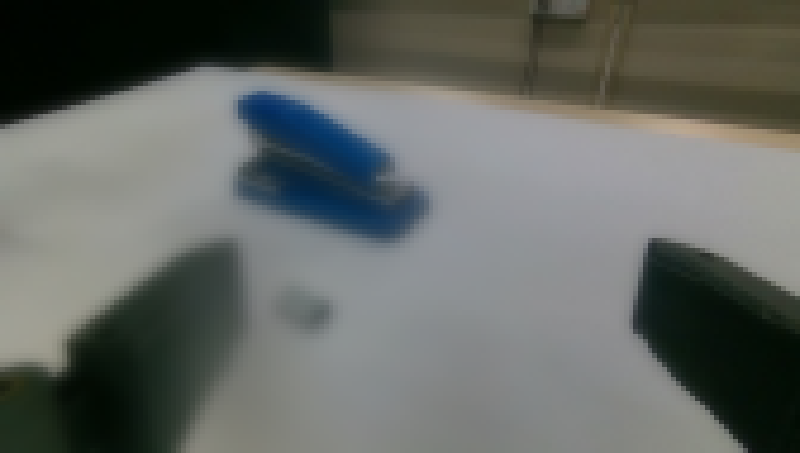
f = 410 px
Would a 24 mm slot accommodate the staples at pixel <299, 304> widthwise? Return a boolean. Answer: true
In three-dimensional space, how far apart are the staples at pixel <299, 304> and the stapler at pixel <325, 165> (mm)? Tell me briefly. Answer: Around 93 mm, point to point.
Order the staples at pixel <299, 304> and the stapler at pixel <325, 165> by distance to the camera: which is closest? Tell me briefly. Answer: the staples
